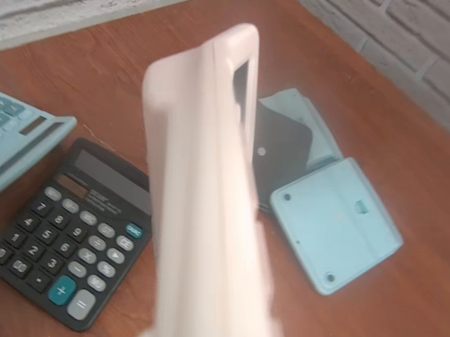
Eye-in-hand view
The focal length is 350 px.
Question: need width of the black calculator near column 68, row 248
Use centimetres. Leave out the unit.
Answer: 11.6

